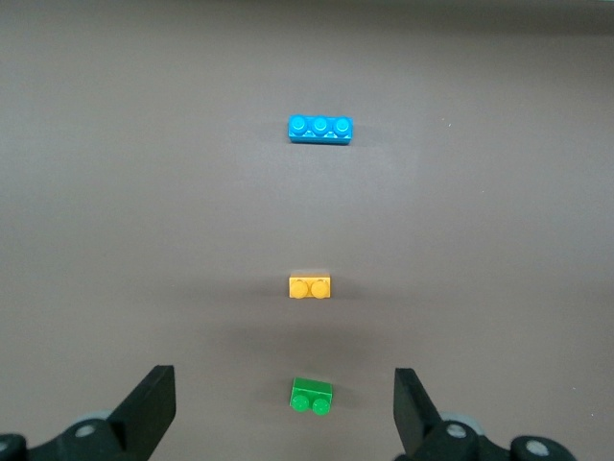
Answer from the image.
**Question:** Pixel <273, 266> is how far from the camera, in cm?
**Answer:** about 60.0cm

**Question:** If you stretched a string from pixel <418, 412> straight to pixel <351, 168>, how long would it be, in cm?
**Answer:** about 49.9cm

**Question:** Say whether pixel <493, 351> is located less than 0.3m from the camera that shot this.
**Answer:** nope

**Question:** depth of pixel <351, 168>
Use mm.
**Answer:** about 590mm

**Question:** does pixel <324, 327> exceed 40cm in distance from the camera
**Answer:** yep

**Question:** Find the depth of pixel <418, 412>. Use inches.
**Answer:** about 4.7in

